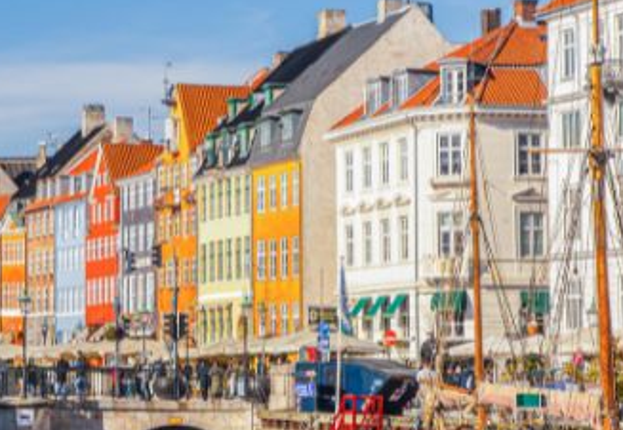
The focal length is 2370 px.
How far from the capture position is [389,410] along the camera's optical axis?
69710mm

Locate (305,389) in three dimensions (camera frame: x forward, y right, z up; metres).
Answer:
(77.33, -0.19, -5.69)

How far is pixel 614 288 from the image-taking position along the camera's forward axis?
7778 cm

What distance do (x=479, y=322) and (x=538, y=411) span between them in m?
6.65

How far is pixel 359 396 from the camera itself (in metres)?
68.1

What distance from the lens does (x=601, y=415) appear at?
49.2 metres

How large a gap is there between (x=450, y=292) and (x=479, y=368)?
11.5 meters

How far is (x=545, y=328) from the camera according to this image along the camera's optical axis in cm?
7916

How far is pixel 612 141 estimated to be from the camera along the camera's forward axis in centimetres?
7954

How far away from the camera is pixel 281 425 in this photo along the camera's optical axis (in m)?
78.1

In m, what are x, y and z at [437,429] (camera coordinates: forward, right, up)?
(59.35, 3.16, -5.38)

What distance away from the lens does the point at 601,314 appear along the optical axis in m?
49.3

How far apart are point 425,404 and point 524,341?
35.4ft

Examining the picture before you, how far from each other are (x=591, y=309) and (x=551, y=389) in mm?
24299

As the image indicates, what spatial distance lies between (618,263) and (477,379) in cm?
1478

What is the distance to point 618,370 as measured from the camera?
2552 inches

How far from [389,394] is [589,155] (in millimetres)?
20580

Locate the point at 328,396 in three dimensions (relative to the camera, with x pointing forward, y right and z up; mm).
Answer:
(76184, 551, -5854)
